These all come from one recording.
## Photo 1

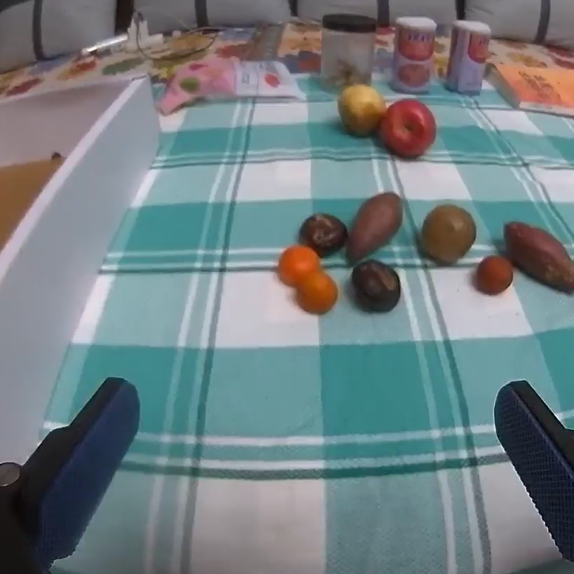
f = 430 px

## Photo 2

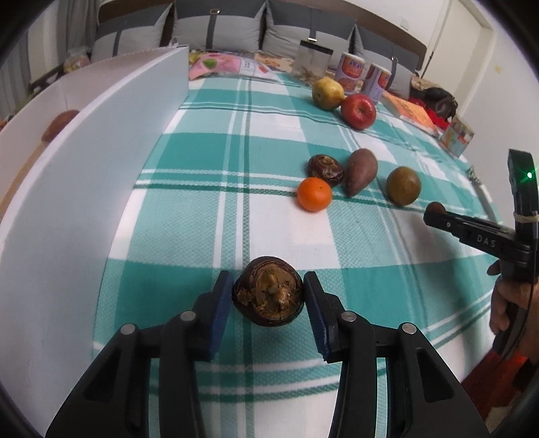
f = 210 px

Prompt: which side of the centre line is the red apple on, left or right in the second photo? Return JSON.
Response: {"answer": "right"}

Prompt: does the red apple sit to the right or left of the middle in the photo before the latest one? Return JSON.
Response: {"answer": "right"}

